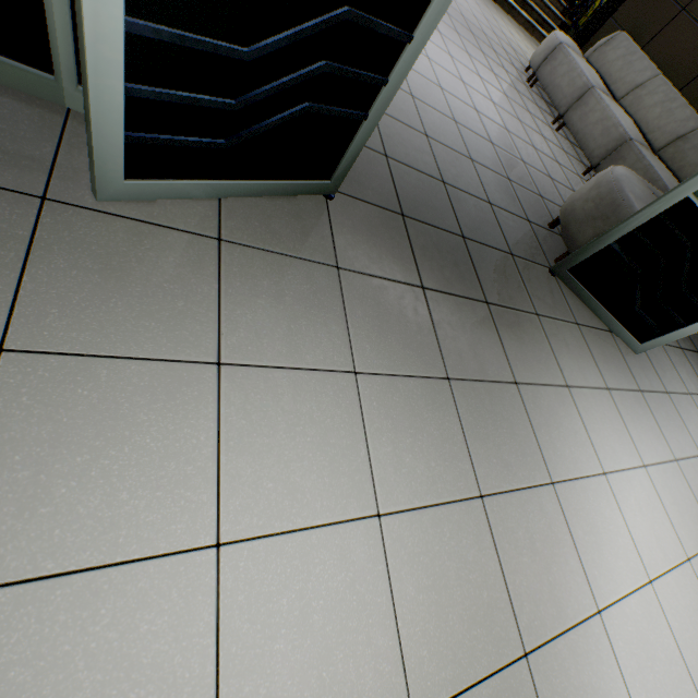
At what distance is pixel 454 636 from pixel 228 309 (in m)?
1.27

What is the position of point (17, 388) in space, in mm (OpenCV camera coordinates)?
(-780, 94, 822)

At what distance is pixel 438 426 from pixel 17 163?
1.67m

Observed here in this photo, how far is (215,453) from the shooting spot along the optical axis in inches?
38.4

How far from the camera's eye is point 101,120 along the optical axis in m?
0.90

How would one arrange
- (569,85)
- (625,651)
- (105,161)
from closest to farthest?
1. (105,161)
2. (625,651)
3. (569,85)

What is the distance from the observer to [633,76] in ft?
15.8

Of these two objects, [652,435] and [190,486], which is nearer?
[190,486]

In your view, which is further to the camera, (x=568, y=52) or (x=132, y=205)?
(x=568, y=52)

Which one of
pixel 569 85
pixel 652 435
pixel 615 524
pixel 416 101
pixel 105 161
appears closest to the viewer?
pixel 105 161

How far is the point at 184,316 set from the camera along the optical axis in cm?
110

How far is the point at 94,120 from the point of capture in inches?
35.2

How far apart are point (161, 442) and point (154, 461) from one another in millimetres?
51

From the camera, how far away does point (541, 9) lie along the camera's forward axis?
8.35m

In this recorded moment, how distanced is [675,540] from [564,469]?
0.93m

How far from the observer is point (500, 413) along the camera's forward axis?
167cm

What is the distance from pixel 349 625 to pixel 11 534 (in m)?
0.83

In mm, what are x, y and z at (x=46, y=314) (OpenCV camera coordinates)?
(-794, -90, 915)

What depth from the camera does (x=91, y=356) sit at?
3.04 ft

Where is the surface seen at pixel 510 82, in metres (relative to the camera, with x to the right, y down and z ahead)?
(2.31, -3.80, 4.98)

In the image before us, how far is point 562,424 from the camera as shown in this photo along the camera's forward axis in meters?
1.89

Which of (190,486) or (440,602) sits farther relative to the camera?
(440,602)

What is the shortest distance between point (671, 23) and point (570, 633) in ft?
24.0
